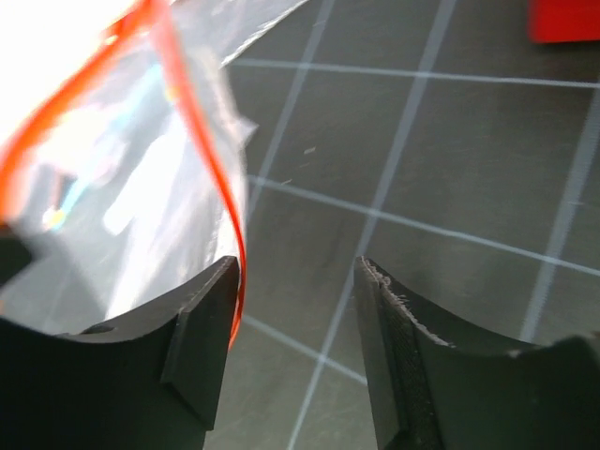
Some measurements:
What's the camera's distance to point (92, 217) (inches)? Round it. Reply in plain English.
Relative to the camera, point (92, 217) sits at a depth of 16 in.
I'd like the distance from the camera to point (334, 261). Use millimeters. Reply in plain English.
In this image, the depth of point (334, 261) is roughly 265 mm.
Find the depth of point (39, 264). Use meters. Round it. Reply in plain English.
From where the picture was taken, point (39, 264) is about 0.43 m away.
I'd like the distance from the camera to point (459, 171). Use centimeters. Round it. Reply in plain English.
Point (459, 171) has a depth from the camera of 24 cm.
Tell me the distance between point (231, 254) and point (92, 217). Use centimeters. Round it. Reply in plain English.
Point (231, 254) and point (92, 217) sit about 20 cm from each other.
